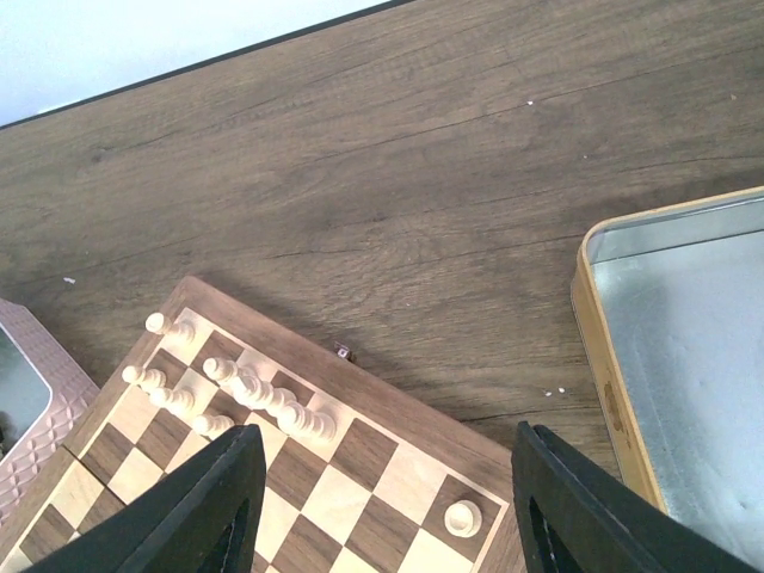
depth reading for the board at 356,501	25.3 cm
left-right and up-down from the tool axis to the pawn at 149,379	15.6 cm left, 11.4 cm down
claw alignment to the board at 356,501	1.6 cm left, 14.2 cm down
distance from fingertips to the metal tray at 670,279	25.6 cm
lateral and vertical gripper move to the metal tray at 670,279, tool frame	17.2 cm right, 4.3 cm down
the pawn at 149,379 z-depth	30.7 cm
